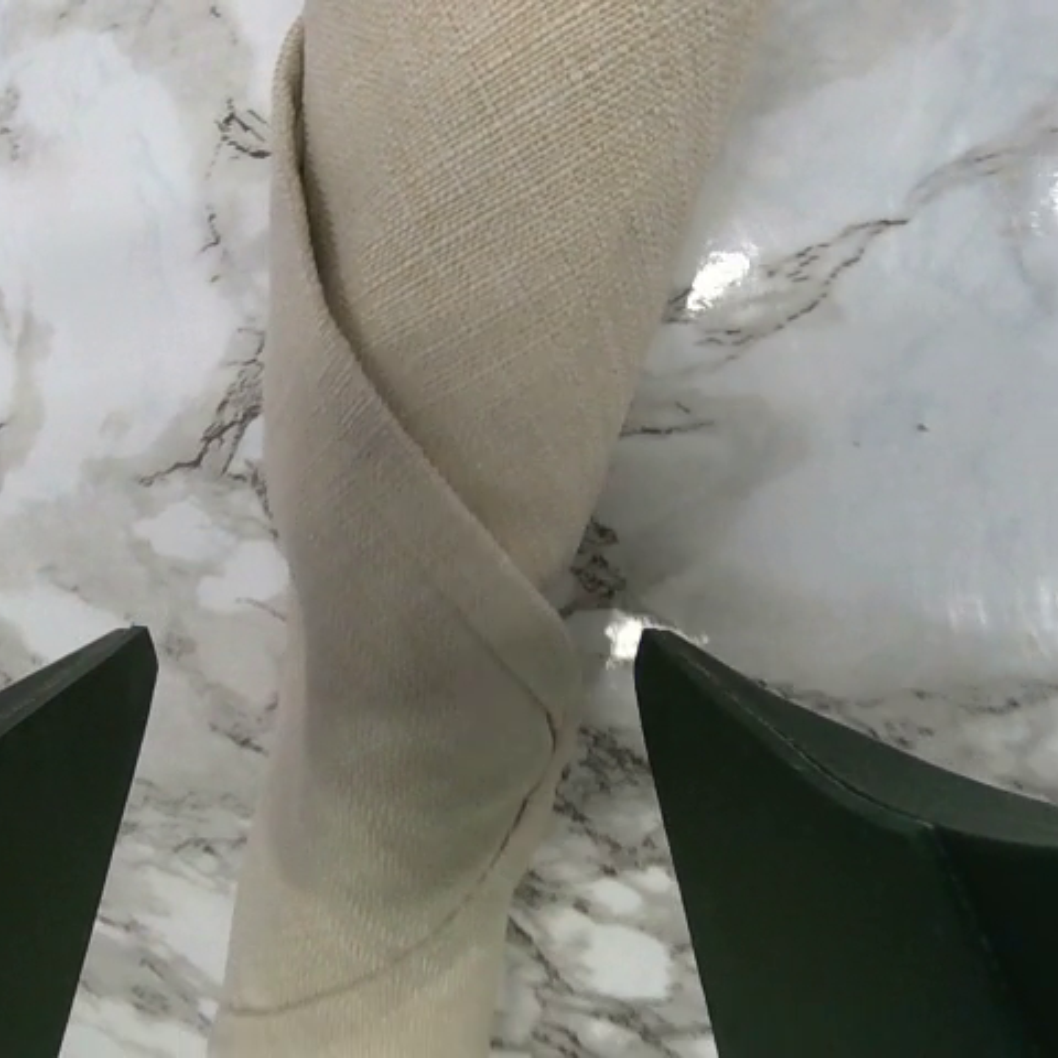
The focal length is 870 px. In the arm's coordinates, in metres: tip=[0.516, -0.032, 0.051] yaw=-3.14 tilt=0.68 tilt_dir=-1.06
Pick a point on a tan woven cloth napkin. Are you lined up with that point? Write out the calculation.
Tan woven cloth napkin: at (490, 159)
Going straight down, the gripper lands at: (392, 648)
Gap right in the image: about 0.021 m
Gap up in the image: about 0.076 m
Image right, in the arm's axes = (cos(yaw), sin(yaw)) = (cos(-3.14), sin(-3.14)) = (-1.000, -0.002)
Image up, in the arm's axes = (-sin(yaw), cos(yaw)) = (0.002, -1.000)
Move = gap right * image right + gap up * image up = 0.021 * (-1.000, -0.002) + 0.076 * (0.002, -1.000) = (-0.021, -0.076) m
New position = tip + move = (0.516, -0.032) + (-0.021, -0.076) = (0.495, -0.108) m
Length of the move = sqrt((-0.021)^2 + (-0.076)^2) = 0.079 m
Lined up (within 0.02 m)? 0.079 >= 0.02, so no
